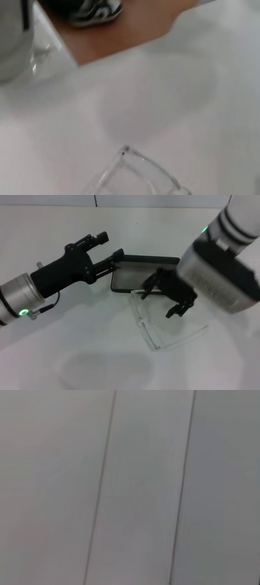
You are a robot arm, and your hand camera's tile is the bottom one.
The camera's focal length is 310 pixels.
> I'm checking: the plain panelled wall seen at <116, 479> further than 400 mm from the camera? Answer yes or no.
yes
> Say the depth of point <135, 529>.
71.8 cm
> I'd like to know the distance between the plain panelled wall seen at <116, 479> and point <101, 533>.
11.9 cm
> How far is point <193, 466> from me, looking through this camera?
90.3 cm
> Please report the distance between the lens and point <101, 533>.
62.0 cm
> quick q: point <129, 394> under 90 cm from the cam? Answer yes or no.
yes
